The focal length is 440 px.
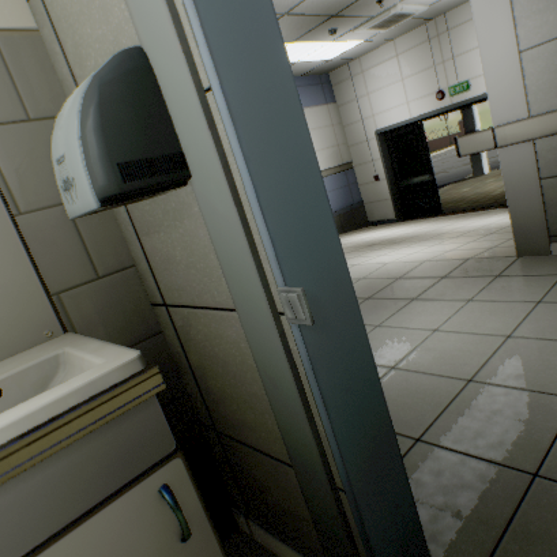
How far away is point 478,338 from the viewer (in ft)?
8.27

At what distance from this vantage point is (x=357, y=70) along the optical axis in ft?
32.6

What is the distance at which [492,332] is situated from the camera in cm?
253

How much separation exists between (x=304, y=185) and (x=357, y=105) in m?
10.3

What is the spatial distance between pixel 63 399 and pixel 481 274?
3444mm

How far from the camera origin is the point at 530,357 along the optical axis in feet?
7.04

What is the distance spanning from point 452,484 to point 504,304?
66.3 inches

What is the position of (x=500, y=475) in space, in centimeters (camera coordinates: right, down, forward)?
(82, 73, 151)

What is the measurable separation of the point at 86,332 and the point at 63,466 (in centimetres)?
65

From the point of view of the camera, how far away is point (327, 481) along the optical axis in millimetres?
1091

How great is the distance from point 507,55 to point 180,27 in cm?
325

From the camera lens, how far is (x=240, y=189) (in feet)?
3.07

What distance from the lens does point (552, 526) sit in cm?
126

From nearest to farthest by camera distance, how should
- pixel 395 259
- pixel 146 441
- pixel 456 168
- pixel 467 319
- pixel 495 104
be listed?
1. pixel 146 441
2. pixel 467 319
3. pixel 495 104
4. pixel 395 259
5. pixel 456 168

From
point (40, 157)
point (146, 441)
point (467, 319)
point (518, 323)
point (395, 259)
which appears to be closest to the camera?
point (146, 441)

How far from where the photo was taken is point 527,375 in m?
2.01

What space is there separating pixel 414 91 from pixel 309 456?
954 cm

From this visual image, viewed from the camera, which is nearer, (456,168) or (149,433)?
(149,433)

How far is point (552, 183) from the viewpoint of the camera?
3.25m

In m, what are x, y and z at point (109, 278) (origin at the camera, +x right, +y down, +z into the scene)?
(-0.54, 0.00, 1.50)

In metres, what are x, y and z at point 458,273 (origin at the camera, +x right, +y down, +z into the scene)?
(1.63, -0.05, 3.76)

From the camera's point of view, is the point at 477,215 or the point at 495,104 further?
the point at 477,215
